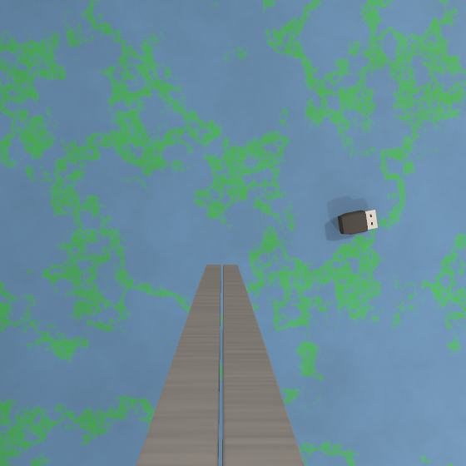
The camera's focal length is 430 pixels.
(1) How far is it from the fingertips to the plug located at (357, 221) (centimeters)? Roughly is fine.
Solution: Approximately 20 centimeters.
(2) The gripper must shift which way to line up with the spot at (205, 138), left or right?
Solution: The answer is left.
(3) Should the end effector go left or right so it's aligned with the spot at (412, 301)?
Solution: Right for the spot at (412, 301).
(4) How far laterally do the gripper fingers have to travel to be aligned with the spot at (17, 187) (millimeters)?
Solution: 145 millimeters to the left, roughly.
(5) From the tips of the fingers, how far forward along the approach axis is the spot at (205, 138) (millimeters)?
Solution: Something like 186 millimeters.
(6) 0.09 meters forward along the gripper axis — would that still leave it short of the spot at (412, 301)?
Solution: Yes.
